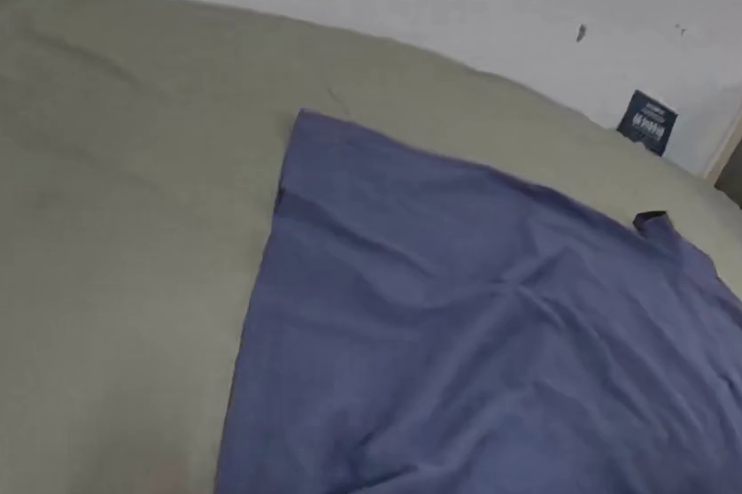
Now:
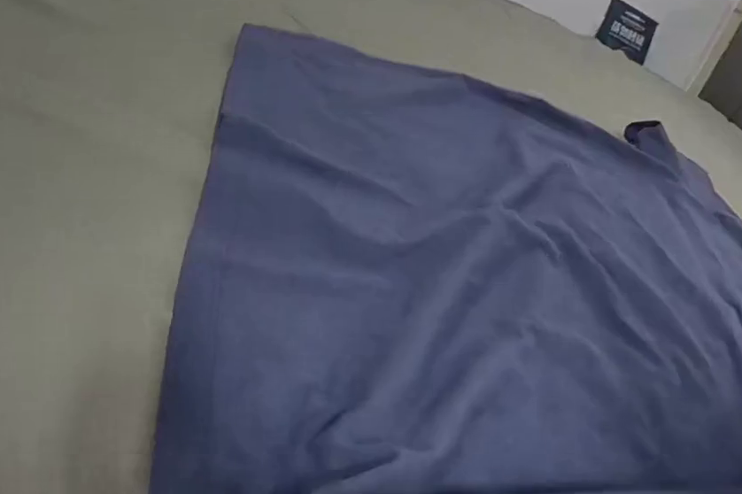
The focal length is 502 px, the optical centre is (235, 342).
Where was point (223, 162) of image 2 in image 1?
[281, 229]
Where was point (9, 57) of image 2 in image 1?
[92, 115]
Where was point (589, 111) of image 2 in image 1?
[601, 202]
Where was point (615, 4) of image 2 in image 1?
[637, 97]
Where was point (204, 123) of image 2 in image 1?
[265, 193]
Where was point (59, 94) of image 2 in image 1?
[140, 154]
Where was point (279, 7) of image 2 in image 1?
[329, 94]
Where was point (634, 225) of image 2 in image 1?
[636, 303]
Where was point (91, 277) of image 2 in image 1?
[171, 312]
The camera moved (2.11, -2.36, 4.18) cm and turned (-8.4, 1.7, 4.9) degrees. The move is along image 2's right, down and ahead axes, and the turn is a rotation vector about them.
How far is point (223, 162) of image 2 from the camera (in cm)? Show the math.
Match in image 1: (281, 229)
Lens distortion: too large to triangulate
Estimated depth: about 28.9 cm
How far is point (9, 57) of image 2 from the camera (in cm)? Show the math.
Match in image 1: (92, 115)
Lens distortion: too large to triangulate
Estimated depth: about 34.3 cm
